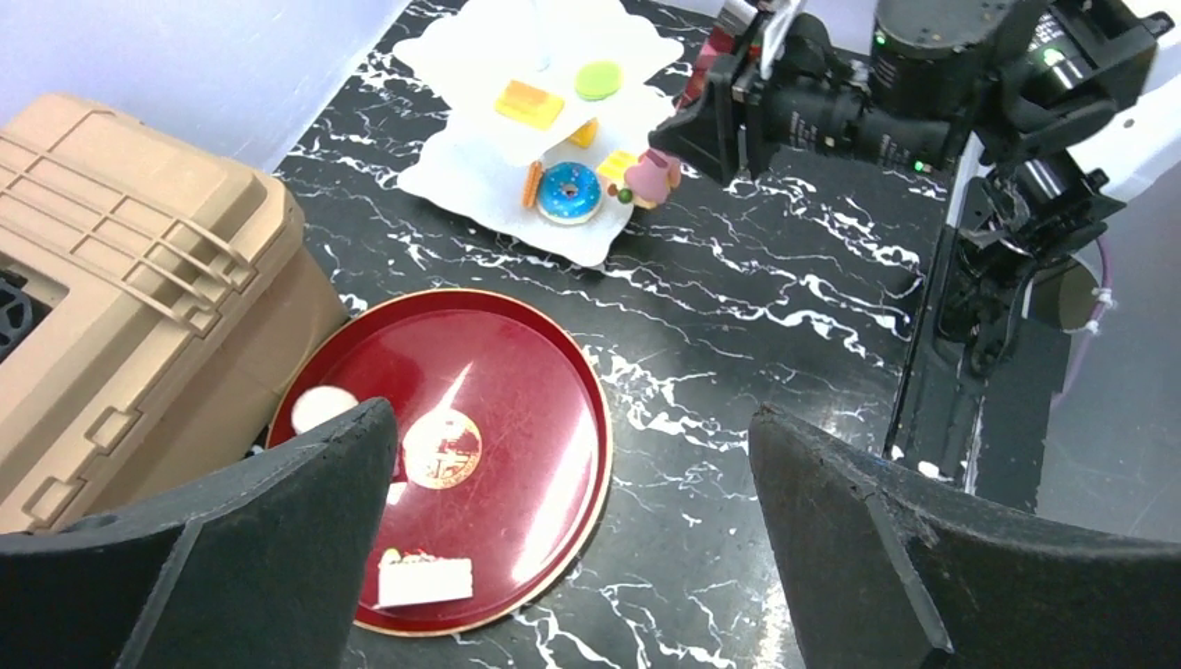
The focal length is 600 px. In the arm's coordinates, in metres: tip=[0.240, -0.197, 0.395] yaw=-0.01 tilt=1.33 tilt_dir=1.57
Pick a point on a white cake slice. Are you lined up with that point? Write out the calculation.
White cake slice: at (419, 579)
Going straight down, the gripper lands at: (589, 568)
Gap right in the image ≈ -0.131 m
Gap up in the image ≈ -0.011 m
Image right, in the arm's axes = (cos(yaw), sin(yaw)) = (cos(-0.01), sin(-0.01)) = (1.000, -0.010)
Image up, in the arm's axes = (-sin(yaw), cos(yaw)) = (0.010, 1.000)
Move = gap right · image right + gap up · image up = -0.131 · (1.000, -0.010) + (-0.011) · (0.010, 1.000) = (-0.131, -0.010) m
New position = tip + move = (0.240, -0.197) + (-0.131, -0.010) = (0.109, -0.207) m
Length of the move = √((-0.131)² + (-0.010)²) = 0.131 m
Lined up (within 0.02 m)? 0.131 ≥ 0.02, so no
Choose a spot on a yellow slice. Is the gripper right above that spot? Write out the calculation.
Yellow slice: at (531, 105)
Going straight down, the gripper lands at: (589, 568)
Gap right in the image ≈ -0.049 m
Gap up in the image ≈ 0.367 m
Image right, in the arm's axes = (cos(yaw), sin(yaw)) = (cos(-0.01), sin(-0.01)) = (1.000, -0.010)
Image up, in the arm's axes = (-sin(yaw), cos(yaw)) = (0.010, 1.000)
Move = gap right · image right + gap up · image up = -0.049 · (1.000, -0.010) + 0.367 · (0.010, 1.000) = (-0.045, 0.367) m
New position = tip + move = (0.240, -0.197) + (-0.045, 0.367) = (0.195, 0.170) m
Length of the move = √((-0.045)² + 0.367²) = 0.370 m
Lined up (within 0.02 m)? 0.370 ≥ 0.02, so no
